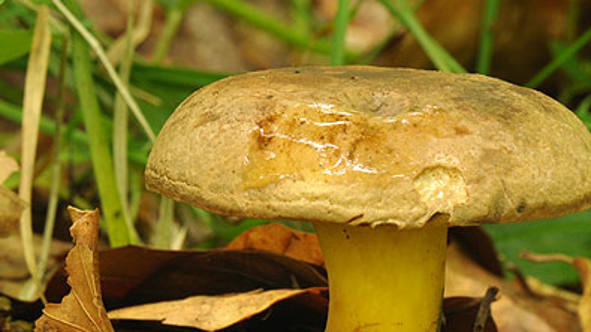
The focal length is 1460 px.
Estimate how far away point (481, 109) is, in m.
0.242
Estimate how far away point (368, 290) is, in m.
0.259
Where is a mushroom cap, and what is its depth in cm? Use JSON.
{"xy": [379, 148], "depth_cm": 23.3}
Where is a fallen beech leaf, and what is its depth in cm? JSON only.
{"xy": [193, 274], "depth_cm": 30.3}
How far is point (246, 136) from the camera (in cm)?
23.7
